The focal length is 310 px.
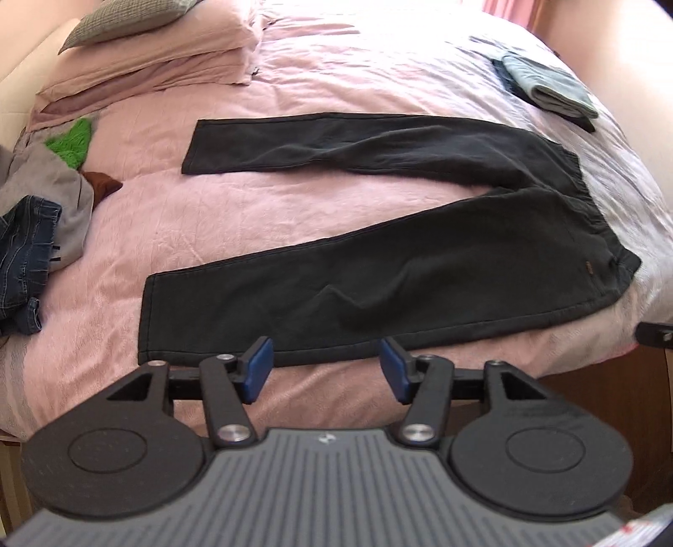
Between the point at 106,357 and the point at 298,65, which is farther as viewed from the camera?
the point at 298,65

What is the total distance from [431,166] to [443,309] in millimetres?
254

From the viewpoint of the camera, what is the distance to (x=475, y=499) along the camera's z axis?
1.59 inches

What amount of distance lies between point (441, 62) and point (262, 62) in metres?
0.513

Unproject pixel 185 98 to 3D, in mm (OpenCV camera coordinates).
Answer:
(-357, -431, 639)

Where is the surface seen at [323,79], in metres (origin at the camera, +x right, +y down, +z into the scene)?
(-0.011, -0.458, 0.651)

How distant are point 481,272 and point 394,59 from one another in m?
0.671

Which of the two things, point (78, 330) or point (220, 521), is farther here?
point (78, 330)

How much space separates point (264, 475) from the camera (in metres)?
0.049

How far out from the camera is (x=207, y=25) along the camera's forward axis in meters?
0.573

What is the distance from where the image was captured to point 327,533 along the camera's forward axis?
0.036 m

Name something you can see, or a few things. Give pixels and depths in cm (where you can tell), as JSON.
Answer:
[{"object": "bed", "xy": [294, 219], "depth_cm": 46.1}, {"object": "grey cushion", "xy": [122, 21]}]

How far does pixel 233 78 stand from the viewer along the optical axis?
653 mm

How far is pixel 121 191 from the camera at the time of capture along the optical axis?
20.44 inches

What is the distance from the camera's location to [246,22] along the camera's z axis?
592mm

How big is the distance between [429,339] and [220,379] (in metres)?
0.324

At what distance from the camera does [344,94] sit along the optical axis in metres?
0.620

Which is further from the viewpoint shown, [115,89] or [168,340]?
[115,89]
